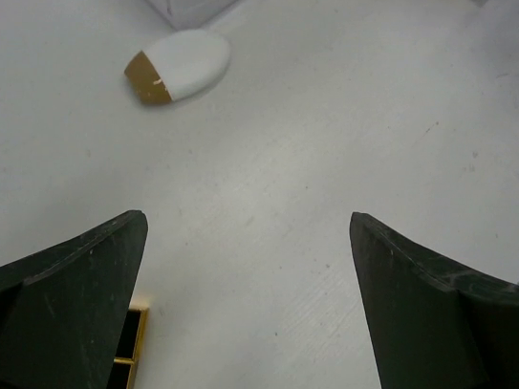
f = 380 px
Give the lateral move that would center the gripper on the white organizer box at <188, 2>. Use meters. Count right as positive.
-0.059
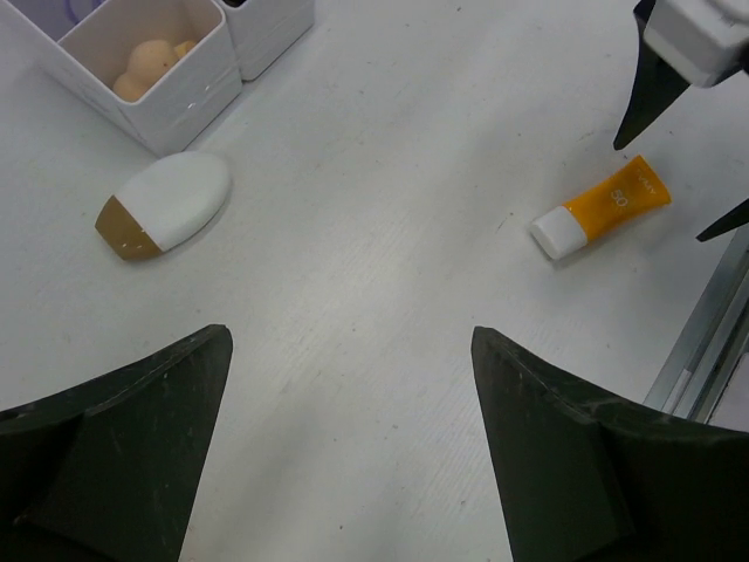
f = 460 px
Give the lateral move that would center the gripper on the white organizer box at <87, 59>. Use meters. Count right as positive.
-0.173
